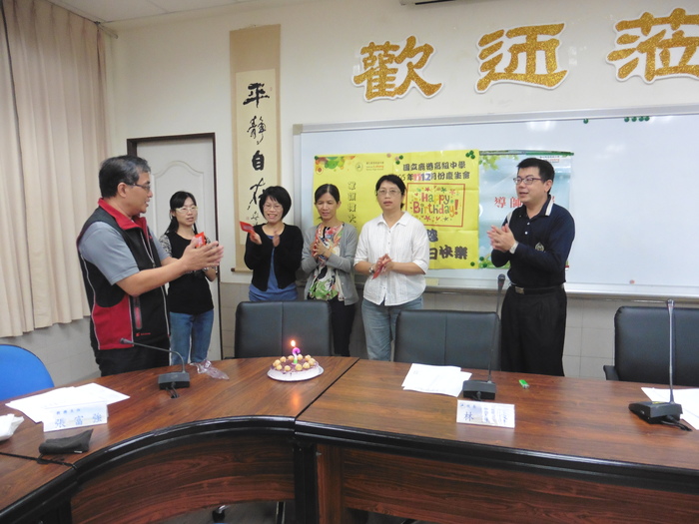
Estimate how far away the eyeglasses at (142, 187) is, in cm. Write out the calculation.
Opposite edges: (130, 185), (149, 185)
Real size ~ 8.7 cm
Apparent size = 149 - 130 = 19 px
Focal length ~ 480 px
Depth = focal length * real size / apparent size = 480 * 8.7 / 19 = 219.8 cm
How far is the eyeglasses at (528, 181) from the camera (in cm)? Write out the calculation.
Opposite edges: (513, 179), (541, 179)
Real size ~ 14.7 cm
Apparent size = 541 - 513 = 28 px
Depth = focal length * real size / apparent size = 480 * 14.7 / 28 = 252.0 cm
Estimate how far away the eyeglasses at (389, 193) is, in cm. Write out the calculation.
Opposite edges: (376, 193), (403, 193)
Real size ~ 16.3 cm
Apparent size = 403 - 376 = 27 px
Depth = focal length * real size / apparent size = 480 * 16.3 / 27 = 289.8 cm
